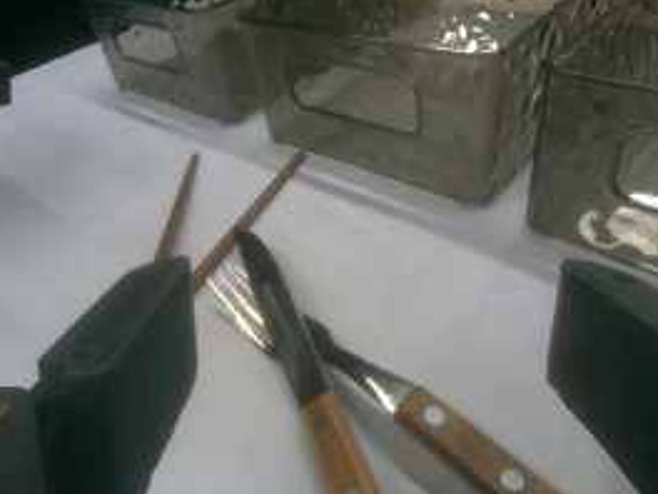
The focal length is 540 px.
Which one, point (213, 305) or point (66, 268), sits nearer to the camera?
point (213, 305)

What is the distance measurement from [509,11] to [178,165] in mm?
308

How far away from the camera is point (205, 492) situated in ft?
0.567

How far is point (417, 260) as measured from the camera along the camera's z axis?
24.4 cm

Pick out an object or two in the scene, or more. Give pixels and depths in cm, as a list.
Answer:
- knife handle (345, 452): 16.3 cm

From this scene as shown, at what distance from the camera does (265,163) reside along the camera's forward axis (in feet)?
1.063

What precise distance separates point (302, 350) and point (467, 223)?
10.9cm

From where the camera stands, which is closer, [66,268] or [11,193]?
[66,268]

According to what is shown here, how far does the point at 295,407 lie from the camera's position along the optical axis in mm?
193

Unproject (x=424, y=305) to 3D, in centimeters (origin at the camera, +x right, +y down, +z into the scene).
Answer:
(3.9, 2.4, 22.3)

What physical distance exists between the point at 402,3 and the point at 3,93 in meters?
0.290

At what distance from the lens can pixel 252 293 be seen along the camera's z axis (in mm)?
228

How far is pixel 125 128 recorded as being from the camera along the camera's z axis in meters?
0.385

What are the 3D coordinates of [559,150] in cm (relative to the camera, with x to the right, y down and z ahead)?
(9.1, -3.8, 21.6)

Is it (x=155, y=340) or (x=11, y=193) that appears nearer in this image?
(x=155, y=340)

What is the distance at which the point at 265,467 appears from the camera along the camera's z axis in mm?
177

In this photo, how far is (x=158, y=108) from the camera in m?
0.405

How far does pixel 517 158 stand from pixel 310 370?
0.157 m
